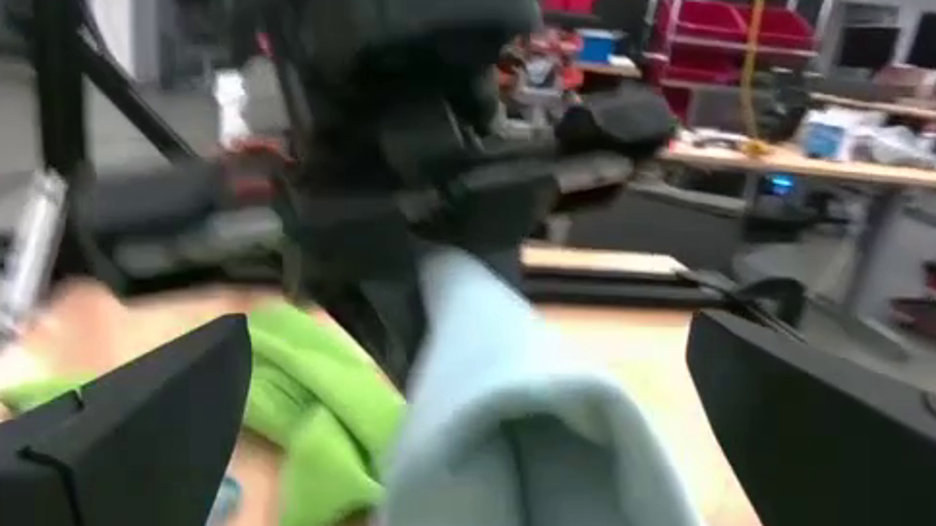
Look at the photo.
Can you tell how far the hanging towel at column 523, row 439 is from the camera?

~126 millimeters

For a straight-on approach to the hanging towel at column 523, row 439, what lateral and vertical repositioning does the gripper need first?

right: 12 millimeters and down: 28 millimeters

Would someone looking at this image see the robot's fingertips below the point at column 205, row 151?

yes

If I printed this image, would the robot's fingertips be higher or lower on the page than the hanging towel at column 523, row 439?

higher

